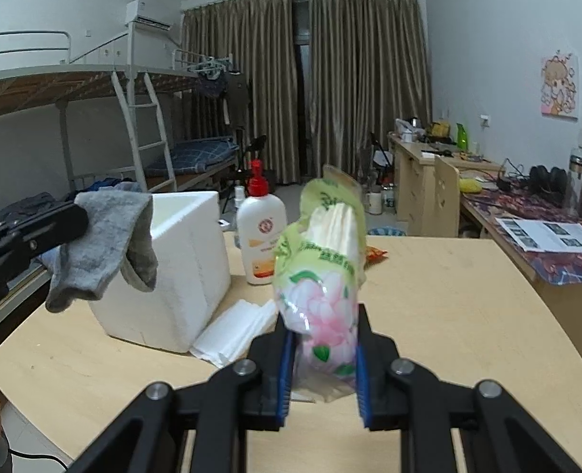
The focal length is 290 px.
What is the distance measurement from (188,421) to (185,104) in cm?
435.3

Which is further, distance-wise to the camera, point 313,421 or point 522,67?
point 522,67

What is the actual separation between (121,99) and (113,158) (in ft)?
4.45

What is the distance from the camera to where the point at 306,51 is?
127.58 inches

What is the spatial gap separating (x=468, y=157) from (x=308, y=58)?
8.716 feet

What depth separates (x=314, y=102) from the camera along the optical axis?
3.31 meters

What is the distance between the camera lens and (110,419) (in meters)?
0.23

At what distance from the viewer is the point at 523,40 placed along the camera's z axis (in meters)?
0.90

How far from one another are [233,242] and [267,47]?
11.475 feet

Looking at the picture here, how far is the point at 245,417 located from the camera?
6.5 centimetres

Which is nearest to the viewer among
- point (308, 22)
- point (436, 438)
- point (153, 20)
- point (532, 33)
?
point (436, 438)

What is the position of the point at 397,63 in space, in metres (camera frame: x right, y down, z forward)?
(1.224, -2.099, 2.909)

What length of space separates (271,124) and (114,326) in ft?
11.70

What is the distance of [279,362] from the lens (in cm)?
8.1

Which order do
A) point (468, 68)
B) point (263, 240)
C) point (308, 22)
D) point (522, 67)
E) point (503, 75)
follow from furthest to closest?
point (308, 22), point (468, 68), point (503, 75), point (522, 67), point (263, 240)

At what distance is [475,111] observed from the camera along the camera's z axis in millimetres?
1750

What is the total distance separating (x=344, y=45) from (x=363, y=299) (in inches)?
139.04

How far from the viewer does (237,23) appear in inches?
120.92

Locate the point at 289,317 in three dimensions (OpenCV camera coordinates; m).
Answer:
(-0.001, 0.026, 0.091)

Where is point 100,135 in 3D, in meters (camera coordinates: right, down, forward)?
(-1.961, -1.003, 2.379)

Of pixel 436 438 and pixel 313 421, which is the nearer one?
pixel 436 438

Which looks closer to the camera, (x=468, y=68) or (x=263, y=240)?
(x=263, y=240)

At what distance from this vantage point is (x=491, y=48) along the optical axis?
128.3 cm
